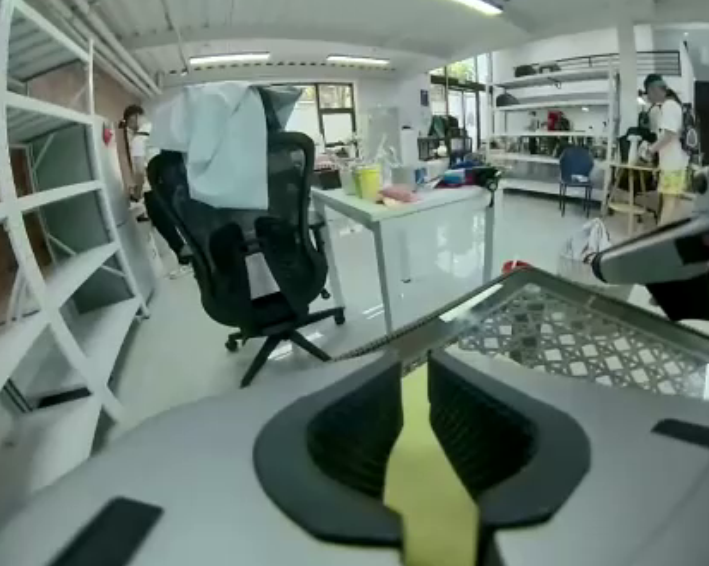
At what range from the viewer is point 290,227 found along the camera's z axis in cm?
93.4

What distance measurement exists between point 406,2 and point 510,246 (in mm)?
3242

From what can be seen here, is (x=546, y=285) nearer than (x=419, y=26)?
Yes

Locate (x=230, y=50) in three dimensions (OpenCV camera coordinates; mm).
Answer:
(-2050, -3255, 2823)

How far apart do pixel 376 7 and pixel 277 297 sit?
3717 millimetres

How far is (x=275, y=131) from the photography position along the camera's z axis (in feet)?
2.336

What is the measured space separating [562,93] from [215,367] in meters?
5.100

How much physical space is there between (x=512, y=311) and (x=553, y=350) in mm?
104

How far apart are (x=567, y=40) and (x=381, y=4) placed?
337.2 cm

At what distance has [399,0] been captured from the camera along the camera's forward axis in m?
1.964

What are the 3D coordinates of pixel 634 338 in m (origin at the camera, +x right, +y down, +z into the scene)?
(0.414, 0.113, 0.260)

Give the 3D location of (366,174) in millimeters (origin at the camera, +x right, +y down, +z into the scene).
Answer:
(28, -323, 727)

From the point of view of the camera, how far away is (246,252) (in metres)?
0.859

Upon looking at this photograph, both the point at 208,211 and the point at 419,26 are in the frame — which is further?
the point at 419,26

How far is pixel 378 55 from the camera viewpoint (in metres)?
3.533

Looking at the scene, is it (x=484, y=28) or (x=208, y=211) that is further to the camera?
(x=484, y=28)

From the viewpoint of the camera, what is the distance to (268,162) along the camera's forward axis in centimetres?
74.0

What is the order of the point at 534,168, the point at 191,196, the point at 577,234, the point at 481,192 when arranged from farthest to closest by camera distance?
the point at 534,168
the point at 577,234
the point at 481,192
the point at 191,196

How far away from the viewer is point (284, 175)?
78.7 centimetres

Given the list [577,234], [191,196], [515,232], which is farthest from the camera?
[515,232]

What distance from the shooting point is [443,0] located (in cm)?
185.3

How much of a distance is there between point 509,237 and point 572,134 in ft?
6.680

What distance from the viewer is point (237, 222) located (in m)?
0.842
